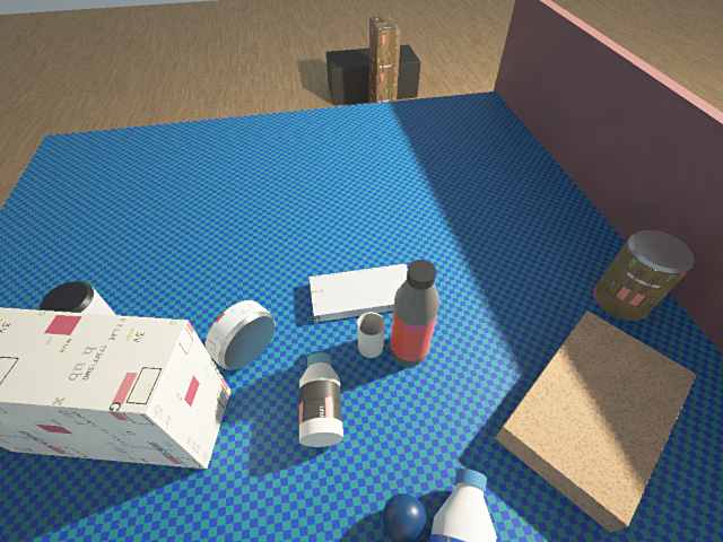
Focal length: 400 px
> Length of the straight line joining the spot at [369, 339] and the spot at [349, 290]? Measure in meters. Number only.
0.106
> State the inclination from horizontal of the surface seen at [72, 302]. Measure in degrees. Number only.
1
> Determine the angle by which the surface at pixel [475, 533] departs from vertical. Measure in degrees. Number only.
79
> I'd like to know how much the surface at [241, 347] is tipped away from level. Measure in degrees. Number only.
90
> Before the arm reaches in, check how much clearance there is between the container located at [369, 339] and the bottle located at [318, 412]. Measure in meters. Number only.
0.041
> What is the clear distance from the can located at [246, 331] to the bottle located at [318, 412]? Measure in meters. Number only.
0.061
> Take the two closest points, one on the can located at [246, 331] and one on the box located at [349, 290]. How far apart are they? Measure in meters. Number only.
0.054
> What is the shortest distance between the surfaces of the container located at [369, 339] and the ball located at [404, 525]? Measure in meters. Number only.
0.165
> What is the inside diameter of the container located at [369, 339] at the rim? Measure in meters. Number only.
0.032
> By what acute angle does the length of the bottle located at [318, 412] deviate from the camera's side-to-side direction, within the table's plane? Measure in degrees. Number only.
85
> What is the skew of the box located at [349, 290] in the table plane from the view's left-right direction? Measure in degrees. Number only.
10
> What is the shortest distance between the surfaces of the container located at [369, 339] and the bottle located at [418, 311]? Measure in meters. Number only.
0.008
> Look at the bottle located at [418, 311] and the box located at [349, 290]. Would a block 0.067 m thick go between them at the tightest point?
No.
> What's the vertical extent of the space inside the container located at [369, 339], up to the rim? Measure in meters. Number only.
0.054
